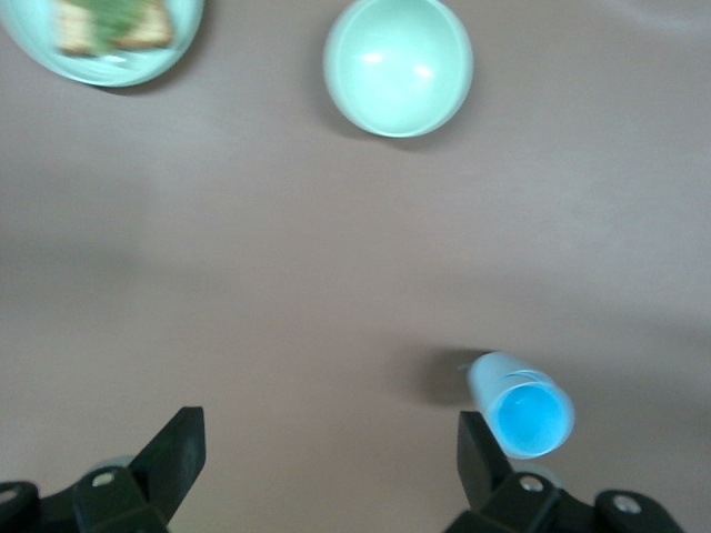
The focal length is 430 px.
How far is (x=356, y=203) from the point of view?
1.615ft

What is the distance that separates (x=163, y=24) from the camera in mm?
434

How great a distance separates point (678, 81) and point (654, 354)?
1.057 ft

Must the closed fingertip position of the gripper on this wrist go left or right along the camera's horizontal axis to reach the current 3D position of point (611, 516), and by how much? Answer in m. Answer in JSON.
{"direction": "right", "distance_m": 0.064}

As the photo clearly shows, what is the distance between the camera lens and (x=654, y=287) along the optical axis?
519 millimetres

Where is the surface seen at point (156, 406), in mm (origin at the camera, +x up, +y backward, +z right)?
(-169, -531, -252)

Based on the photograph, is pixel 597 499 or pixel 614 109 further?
pixel 614 109

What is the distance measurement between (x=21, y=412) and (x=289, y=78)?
0.519 meters

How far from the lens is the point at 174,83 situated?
1.523ft

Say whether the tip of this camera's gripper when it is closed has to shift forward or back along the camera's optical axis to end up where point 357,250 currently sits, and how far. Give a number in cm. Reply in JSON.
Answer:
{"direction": "forward", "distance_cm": 33.8}

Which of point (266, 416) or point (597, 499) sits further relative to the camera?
point (266, 416)

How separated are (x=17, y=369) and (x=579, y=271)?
690 millimetres

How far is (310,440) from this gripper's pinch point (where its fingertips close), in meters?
0.413

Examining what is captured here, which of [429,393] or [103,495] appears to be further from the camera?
[429,393]

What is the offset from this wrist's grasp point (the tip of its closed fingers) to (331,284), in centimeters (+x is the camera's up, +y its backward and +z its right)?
(4.6, -34.5, -2.2)

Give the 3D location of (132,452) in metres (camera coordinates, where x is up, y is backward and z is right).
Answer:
(-0.230, -0.542, -0.287)

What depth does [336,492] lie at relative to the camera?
1.835 ft

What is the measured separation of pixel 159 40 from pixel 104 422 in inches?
17.76

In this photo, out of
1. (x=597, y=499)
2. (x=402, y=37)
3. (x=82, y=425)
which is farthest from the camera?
(x=82, y=425)

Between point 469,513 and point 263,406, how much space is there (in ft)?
1.590

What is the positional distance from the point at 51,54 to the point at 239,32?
0.194 m

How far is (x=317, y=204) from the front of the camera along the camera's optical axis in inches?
19.35

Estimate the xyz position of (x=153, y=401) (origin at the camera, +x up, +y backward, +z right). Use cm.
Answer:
(-16.1, -53.0, -25.4)

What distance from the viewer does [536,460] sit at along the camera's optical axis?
558 millimetres

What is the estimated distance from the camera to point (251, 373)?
0.526 metres

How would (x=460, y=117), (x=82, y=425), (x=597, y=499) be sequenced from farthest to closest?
(x=82, y=425), (x=460, y=117), (x=597, y=499)

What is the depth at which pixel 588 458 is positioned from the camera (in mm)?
560
